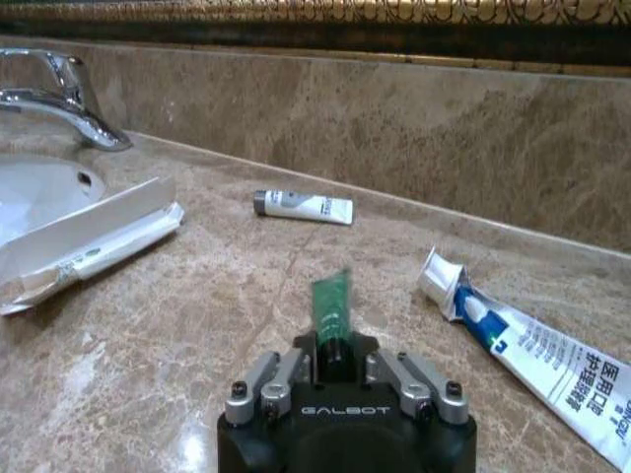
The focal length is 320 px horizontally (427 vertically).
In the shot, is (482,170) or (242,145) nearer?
(482,170)

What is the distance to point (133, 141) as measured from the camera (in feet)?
1.983

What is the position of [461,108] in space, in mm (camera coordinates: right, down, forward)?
(155, -109, 343)

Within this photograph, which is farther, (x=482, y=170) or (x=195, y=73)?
(x=195, y=73)

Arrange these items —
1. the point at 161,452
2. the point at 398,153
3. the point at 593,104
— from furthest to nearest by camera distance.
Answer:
the point at 398,153, the point at 593,104, the point at 161,452

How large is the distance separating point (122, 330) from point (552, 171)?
0.403 meters

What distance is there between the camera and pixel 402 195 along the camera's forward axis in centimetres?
40.7

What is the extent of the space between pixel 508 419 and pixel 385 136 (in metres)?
0.275

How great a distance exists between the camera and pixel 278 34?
1.388 feet

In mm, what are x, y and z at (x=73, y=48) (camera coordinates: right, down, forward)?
(-502, -301, 656)

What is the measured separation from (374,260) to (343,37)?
21.2 cm

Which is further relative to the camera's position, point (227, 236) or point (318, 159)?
point (318, 159)

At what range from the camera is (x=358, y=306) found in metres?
0.264

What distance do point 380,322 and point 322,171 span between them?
0.792 feet

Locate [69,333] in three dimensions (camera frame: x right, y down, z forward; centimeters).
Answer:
(-19.0, 5.2, 24.5)

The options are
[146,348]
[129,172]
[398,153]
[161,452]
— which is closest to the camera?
[161,452]

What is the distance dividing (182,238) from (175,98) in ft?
0.978

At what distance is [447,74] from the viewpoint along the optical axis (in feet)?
1.117

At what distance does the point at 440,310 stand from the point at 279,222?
0.631ft

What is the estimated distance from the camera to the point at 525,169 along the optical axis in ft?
1.071

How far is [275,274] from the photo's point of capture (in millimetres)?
298

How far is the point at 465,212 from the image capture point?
37.2 centimetres

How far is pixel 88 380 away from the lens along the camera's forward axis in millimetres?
212
